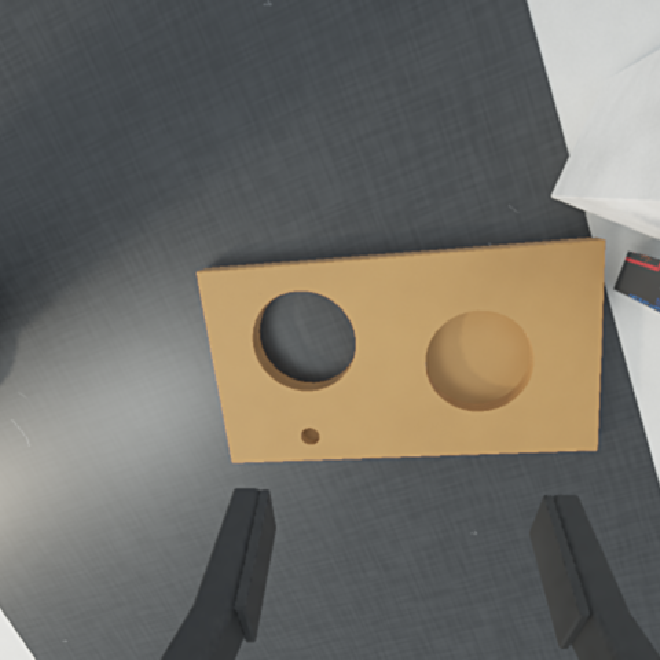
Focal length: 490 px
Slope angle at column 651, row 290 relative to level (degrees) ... 90 degrees
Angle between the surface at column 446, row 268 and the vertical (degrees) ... 90 degrees
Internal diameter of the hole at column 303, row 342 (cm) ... 4.7 cm
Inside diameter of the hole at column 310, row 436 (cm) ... 0.9 cm
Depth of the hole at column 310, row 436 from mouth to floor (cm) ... 0.5 cm
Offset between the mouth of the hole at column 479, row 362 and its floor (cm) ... 0.9 cm
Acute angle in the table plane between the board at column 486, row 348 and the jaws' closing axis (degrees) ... 6 degrees
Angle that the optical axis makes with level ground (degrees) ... 71 degrees
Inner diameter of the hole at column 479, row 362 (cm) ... 4.7 cm
